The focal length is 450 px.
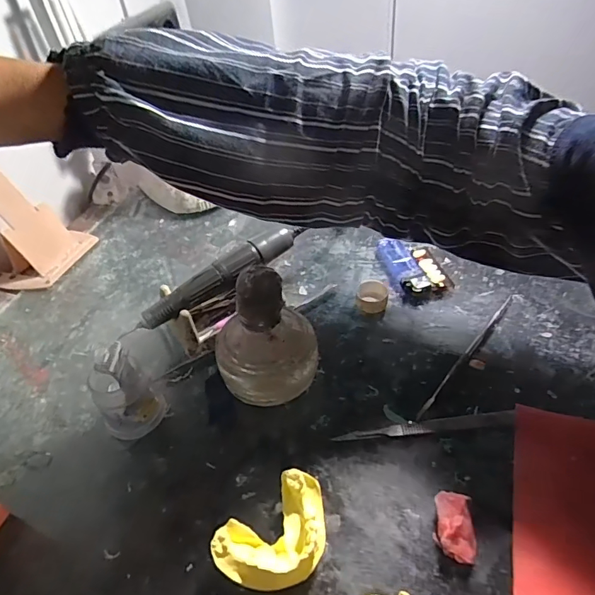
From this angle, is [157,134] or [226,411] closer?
[157,134]

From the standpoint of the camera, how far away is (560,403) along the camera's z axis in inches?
12.52

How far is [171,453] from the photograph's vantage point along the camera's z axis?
31.8cm

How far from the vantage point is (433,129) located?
0.922 feet

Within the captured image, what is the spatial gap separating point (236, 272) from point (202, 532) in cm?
19.7

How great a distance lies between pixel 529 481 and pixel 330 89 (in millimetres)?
267

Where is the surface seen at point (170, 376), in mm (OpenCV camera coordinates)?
(-104, 65, 368)

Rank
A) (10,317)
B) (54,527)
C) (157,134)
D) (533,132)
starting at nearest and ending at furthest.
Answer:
(157,134)
(533,132)
(54,527)
(10,317)

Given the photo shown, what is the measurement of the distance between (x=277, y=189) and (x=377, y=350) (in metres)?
0.175

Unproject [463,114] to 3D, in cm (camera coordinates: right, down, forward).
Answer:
(10.1, -11.2, 27.4)

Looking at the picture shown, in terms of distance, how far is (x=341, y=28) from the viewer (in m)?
0.852

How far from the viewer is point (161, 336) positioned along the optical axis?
39.3cm

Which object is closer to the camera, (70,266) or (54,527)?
(54,527)

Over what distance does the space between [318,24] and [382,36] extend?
0.435ft

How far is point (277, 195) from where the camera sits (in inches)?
9.99

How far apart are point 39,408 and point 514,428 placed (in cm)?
35.7

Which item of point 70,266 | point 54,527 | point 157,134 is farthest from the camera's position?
point 70,266

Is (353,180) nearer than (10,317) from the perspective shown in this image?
Yes

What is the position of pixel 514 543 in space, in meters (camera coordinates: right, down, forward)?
(0.126, 0.143, 0.262)

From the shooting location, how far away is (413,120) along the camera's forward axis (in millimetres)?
278

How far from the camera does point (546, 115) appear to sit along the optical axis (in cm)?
26.1

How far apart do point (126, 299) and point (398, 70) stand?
1.049 ft

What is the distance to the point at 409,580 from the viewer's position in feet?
0.829
